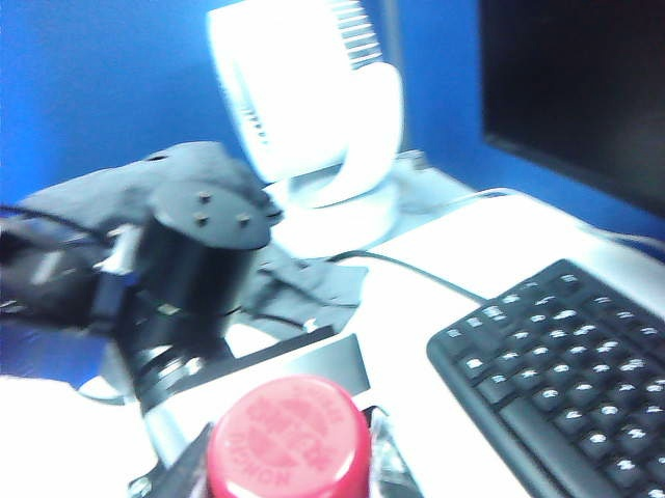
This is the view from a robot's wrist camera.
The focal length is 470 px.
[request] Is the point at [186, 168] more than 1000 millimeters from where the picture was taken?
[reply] No.
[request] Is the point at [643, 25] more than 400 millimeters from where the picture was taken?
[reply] No.
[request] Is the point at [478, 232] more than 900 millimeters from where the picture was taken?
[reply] No.
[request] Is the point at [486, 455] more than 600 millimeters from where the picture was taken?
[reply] No.
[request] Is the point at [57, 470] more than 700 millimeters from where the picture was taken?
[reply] No.
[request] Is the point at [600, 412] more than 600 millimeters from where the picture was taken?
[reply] No.
